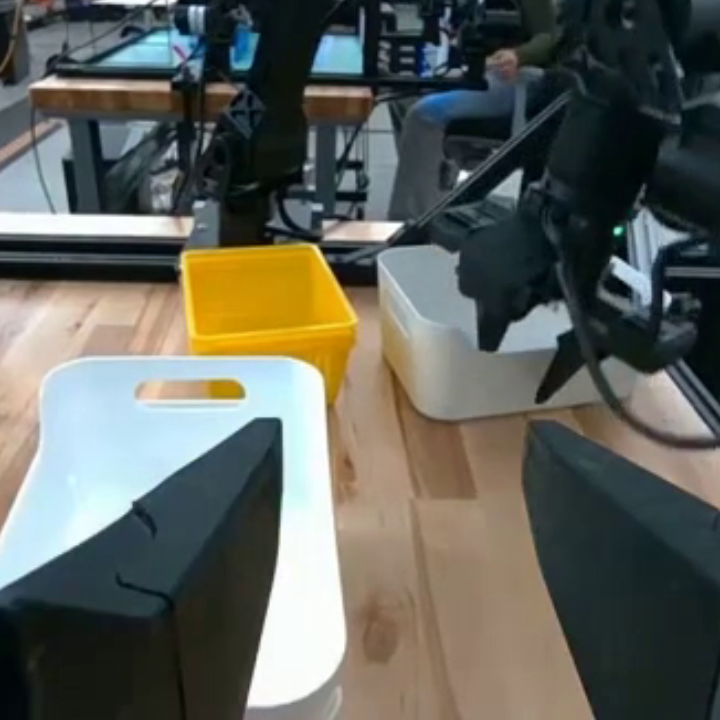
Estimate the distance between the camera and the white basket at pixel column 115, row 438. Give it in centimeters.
41.4

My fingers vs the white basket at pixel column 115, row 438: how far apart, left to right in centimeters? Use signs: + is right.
-14.7

